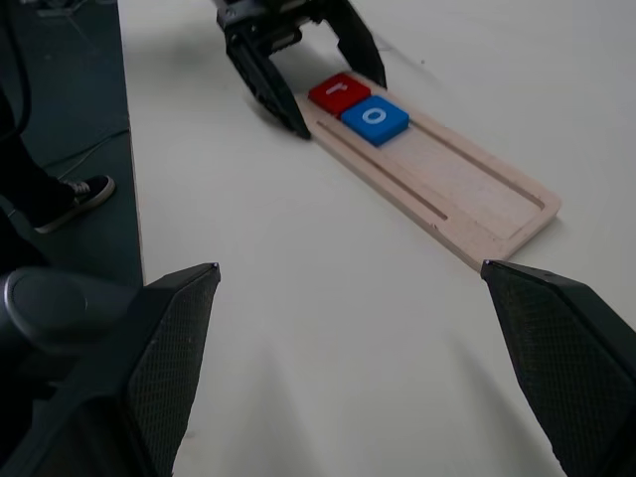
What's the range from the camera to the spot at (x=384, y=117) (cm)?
23.3cm
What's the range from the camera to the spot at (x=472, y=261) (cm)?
17.5cm
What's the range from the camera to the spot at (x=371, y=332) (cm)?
16.1cm
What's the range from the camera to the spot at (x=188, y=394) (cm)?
7.9cm
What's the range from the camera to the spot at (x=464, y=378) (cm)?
14.8cm
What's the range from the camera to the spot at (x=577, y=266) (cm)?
17.7cm
